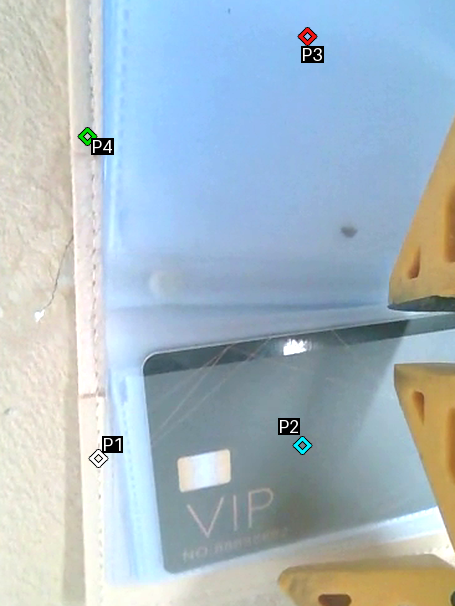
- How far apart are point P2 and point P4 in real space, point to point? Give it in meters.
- Roughly 0.074 m
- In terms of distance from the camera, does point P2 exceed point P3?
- Yes
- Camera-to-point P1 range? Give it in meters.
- Roughly 0.101 m
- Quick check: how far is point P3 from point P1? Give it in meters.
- Roughly 0.087 m
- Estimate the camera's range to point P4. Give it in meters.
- Roughly 0.081 m
